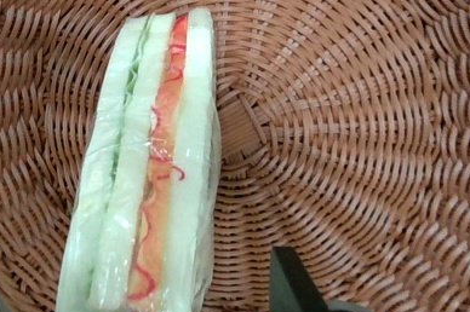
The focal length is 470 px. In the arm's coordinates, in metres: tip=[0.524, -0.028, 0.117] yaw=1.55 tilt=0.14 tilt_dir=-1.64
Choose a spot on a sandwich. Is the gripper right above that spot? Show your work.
Sandwich: pixel (138, 200)
Going straight down, the gripper lands at: (138, 246)
Offset right in the picture: about -0.002 m
Offset up in the picture: about 0.013 m
Picture right, in the arm's axes = (cos(yaw), sin(yaw)) = (cos(1.55), sin(1.55)) = (0.021, 1.000)
Picture up, in the arm's axes = (-sin(yaw), cos(yaw)) = (-1.000, 0.021)
Move = offset right * picture right + offset up * picture up = -0.002 * (0.021, 1.000) + 0.013 * (-1.000, 0.021) = (-0.013, -0.002) m
Target = tip + move = (0.524, -0.028) + (-0.013, -0.002) = (0.511, -0.030) m
Length of the move = sqrt((-0.013)^2 + (-0.002)^2) = 0.013 m
Lined up (within 0.02 m)? 0.013 < 0.02, so yes
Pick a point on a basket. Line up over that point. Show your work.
Basket: pixel (387, 47)
Going straight down, the gripper lands at: (138, 246)
Offset right in the picture: about 0.110 m
Offset up in the picture: about 0.067 m
Picture right, in the arm's axes = (cos(yaw), sin(yaw)) = (cos(1.55), sin(1.55)) = (0.021, 1.000)
Picture up, in the arm's axes = (-sin(yaw), cos(yaw)) = (-1.000, 0.021)
Move = offset right * picture right + offset up * picture up = 0.110 * (0.021, 1.000) + 0.067 * (-1.000, 0.021) = (-0.065, 0.111) m
Target = tip + move = (0.524, -0.028) + (-0.065, 0.111) = (0.459, 0.083) m
Length of the move = sqrt((-0.065)^2 + 0.111^2) = 0.129 m
Lined up before moving (within 0.02 m)? 0.129 >= 0.02, so no
